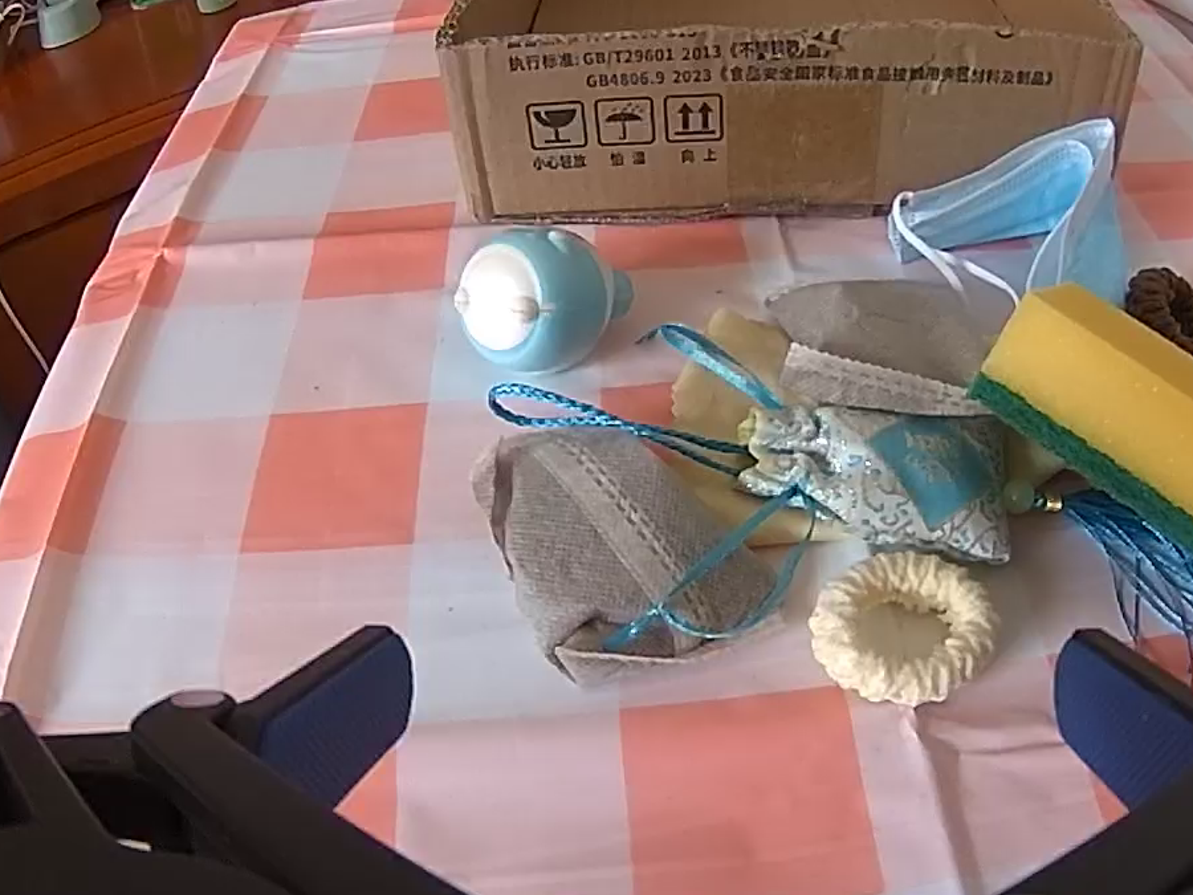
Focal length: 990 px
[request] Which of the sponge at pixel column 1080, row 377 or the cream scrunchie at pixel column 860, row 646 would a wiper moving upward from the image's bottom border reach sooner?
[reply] the cream scrunchie
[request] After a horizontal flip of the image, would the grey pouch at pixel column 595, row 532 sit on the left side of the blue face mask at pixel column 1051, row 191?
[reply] no
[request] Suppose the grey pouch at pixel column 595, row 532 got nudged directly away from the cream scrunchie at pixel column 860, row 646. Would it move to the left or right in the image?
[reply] left
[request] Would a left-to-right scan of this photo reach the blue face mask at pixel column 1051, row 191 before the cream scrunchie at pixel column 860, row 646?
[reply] no
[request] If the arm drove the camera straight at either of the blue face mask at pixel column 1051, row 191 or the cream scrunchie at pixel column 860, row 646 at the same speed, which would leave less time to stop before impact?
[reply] the cream scrunchie
